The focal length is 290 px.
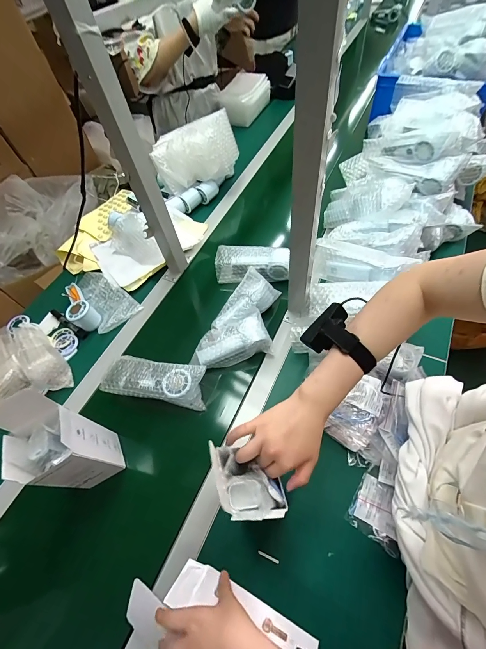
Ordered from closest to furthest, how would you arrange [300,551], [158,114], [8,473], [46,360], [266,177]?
1. [8,473]
2. [300,551]
3. [46,360]
4. [158,114]
5. [266,177]

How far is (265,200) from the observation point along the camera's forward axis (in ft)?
4.88

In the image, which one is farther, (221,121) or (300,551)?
(221,121)

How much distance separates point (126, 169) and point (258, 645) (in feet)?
2.30

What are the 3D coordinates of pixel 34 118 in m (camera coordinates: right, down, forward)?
(-1.025, -1.011, 1.446)

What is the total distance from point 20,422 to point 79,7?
552 mm

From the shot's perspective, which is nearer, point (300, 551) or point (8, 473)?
point (8, 473)

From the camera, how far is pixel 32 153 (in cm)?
154.6

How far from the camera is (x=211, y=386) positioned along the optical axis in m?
0.67

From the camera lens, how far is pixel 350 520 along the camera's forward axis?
471mm

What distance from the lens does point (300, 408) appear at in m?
0.36

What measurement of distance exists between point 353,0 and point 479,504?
2268 mm

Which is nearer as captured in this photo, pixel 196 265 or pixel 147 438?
pixel 147 438

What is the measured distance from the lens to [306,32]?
254 millimetres

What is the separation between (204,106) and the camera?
3.661 ft

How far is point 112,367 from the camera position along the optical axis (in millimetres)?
607

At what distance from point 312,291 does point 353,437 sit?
280 millimetres

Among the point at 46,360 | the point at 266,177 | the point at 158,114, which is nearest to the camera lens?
the point at 46,360

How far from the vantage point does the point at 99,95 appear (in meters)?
0.45

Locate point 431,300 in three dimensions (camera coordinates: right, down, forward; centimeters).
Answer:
(21.6, -2.8, 33.8)

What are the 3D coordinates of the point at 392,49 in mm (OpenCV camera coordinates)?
(448, -821, 880)

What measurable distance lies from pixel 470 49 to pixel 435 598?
47.42 inches

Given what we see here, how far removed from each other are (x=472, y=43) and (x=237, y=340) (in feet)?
3.34
